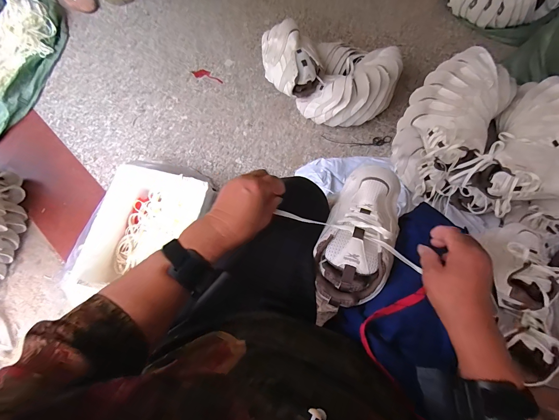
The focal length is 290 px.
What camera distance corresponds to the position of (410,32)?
114.2 centimetres

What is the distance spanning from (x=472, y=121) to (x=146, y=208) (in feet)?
2.960

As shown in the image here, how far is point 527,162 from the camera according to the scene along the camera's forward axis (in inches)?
26.05

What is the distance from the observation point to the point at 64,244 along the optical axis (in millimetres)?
925

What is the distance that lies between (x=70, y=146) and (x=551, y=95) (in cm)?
140.1

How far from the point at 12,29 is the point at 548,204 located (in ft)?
5.821

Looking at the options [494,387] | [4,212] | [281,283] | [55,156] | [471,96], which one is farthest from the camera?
[55,156]

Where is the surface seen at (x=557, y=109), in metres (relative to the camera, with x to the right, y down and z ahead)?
(0.659, -0.238, 0.687)

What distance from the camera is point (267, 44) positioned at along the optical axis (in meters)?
0.959

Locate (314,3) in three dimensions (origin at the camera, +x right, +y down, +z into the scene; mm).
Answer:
(143, -832, 1169)

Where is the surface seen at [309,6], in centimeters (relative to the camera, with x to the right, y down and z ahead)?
(12.0, -81.9, 116.6)

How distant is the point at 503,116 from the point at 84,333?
1021mm

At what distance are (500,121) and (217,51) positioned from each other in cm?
96.7

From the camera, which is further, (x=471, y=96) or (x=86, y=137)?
(x=86, y=137)

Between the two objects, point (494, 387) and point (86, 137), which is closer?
point (494, 387)

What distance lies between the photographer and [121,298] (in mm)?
298

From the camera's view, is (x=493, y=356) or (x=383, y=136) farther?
(x=383, y=136)

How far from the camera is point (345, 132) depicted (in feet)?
3.302

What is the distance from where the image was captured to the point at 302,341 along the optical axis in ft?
1.106

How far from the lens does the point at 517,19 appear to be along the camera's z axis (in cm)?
107.4

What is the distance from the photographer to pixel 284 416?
217 millimetres

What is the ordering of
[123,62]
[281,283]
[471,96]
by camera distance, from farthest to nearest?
1. [123,62]
2. [471,96]
3. [281,283]

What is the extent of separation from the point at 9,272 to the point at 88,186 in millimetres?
341
